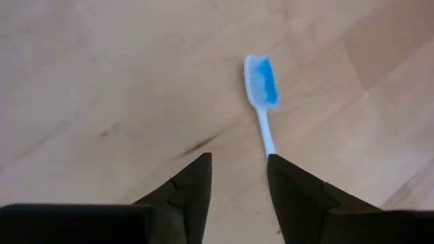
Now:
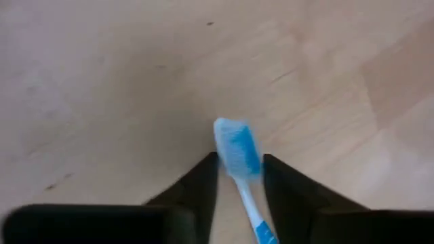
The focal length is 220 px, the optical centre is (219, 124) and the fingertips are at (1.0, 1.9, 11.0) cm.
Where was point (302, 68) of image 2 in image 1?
[291, 38]
